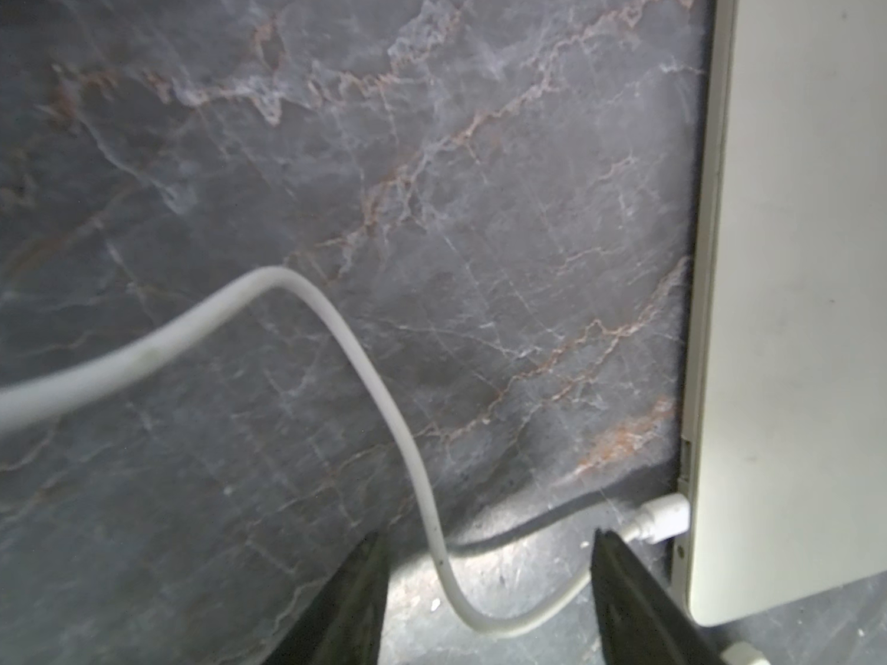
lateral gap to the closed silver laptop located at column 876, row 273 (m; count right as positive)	0.14
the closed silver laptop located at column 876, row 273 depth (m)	0.15
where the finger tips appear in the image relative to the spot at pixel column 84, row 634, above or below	above
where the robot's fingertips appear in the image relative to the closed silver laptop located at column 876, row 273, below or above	below
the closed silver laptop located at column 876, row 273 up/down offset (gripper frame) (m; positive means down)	-0.04
